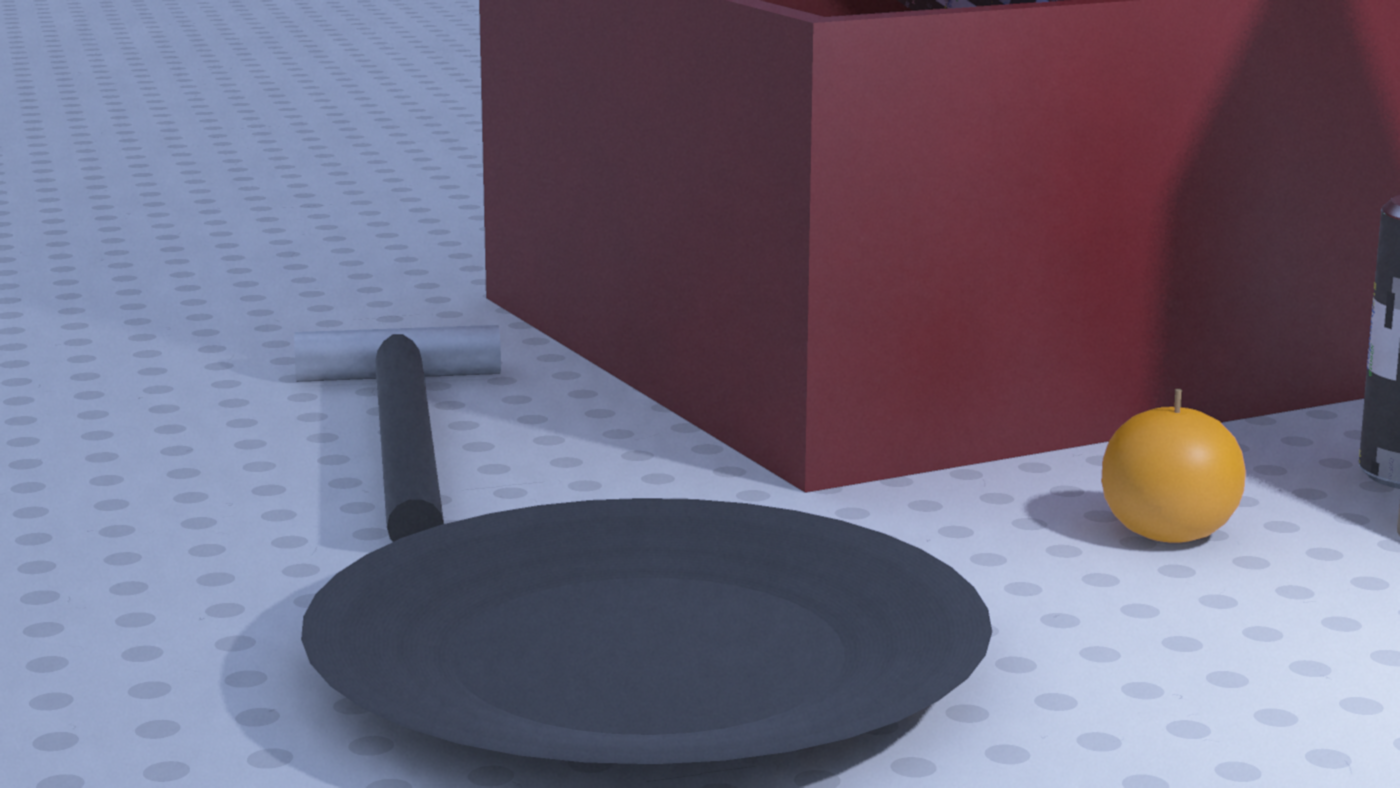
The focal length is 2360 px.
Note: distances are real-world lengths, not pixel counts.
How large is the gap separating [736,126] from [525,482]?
19.7 cm

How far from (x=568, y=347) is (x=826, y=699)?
0.51 m

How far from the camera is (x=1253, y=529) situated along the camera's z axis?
1062 millimetres

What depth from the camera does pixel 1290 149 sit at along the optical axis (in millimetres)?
1186

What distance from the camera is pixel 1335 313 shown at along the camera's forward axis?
122.9 cm

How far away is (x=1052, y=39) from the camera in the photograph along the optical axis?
110.3 cm

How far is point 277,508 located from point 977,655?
36.6cm

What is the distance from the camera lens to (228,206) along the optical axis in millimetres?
1693

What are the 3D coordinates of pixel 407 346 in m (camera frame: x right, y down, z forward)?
(-0.156, -0.025, 1.255)

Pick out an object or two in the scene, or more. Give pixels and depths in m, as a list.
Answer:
- plate [646,630]: 0.937 m

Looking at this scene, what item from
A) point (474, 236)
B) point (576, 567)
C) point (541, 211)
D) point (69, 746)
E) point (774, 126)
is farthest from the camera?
point (474, 236)

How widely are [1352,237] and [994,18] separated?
0.852 ft

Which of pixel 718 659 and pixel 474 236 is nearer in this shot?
pixel 718 659

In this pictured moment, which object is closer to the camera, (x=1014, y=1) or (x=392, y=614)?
(x=392, y=614)

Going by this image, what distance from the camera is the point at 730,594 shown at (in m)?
0.97

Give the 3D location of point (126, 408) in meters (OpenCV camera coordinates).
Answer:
(-0.299, 0.008, 1.229)

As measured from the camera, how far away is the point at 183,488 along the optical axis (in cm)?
111.0

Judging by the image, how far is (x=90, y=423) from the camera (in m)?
1.21
